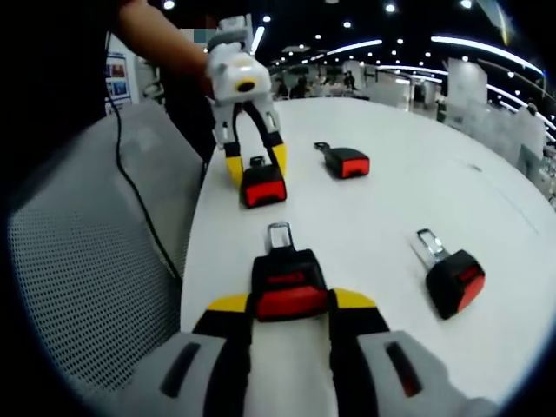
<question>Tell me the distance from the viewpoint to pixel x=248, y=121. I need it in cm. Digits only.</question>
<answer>71.8</answer>
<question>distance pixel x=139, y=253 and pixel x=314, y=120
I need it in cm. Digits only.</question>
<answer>64.5</answer>
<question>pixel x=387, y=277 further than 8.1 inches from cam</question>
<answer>nope</answer>
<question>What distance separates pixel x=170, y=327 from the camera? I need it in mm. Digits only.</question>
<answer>112</answer>
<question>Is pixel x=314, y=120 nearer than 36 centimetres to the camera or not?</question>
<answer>nope</answer>
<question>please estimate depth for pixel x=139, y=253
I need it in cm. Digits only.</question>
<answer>12.5</answer>
